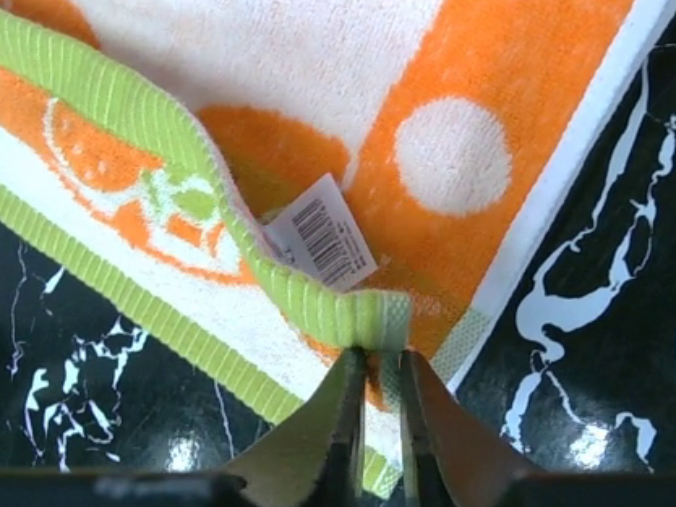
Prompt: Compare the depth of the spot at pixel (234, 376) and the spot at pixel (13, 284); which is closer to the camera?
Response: The spot at pixel (234, 376) is closest.

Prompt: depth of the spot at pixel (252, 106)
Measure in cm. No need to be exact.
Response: 19 centimeters from the camera.

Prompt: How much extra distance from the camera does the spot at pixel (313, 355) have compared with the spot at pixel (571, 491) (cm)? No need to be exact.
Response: About 16 centimeters.

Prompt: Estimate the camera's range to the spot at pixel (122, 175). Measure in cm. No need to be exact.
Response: It's about 22 centimeters away.

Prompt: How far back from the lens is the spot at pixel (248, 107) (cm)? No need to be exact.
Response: Around 19 centimeters.

